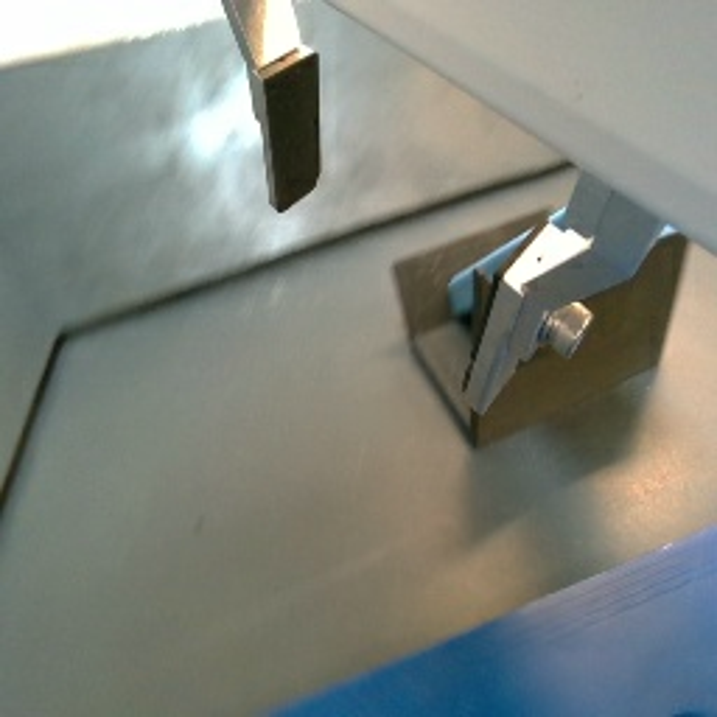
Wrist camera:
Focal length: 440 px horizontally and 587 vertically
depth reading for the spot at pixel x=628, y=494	19.5 centimetres
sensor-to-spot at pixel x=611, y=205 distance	8.6 centimetres
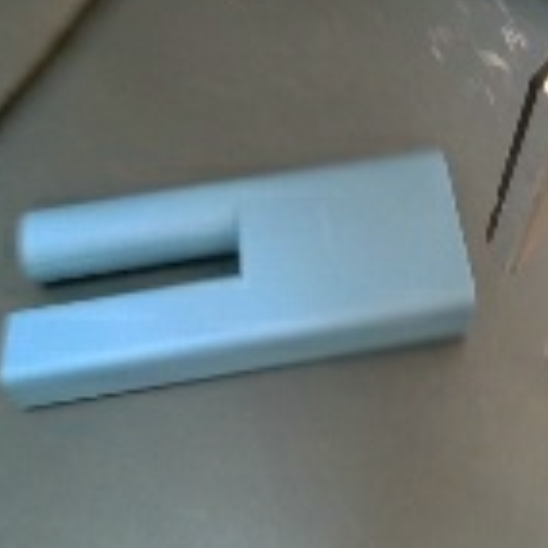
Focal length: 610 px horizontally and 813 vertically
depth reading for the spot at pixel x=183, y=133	25.2 centimetres
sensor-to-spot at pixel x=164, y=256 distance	21.7 centimetres
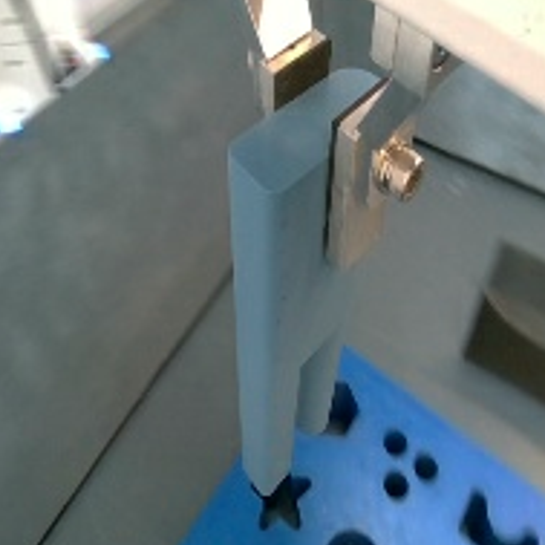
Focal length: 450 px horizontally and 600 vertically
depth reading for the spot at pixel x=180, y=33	50.8 centimetres
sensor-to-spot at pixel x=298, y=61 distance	13.4 centimetres
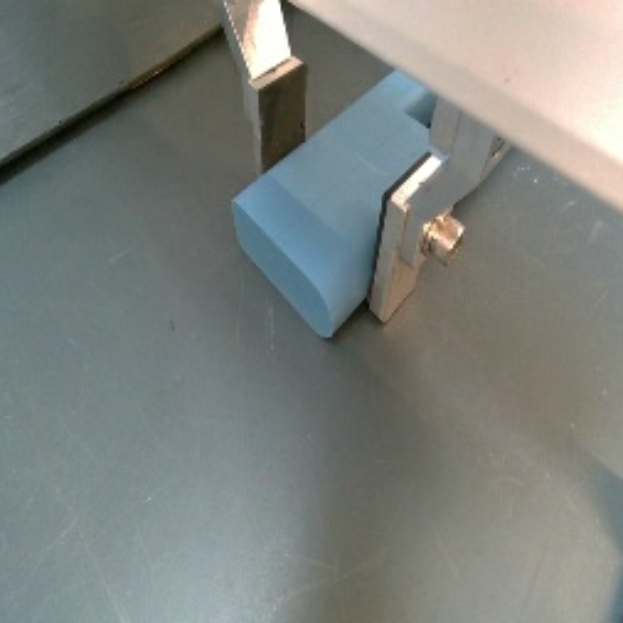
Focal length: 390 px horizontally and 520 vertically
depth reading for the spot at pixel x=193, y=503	11.0 centimetres
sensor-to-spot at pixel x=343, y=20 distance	7.8 centimetres
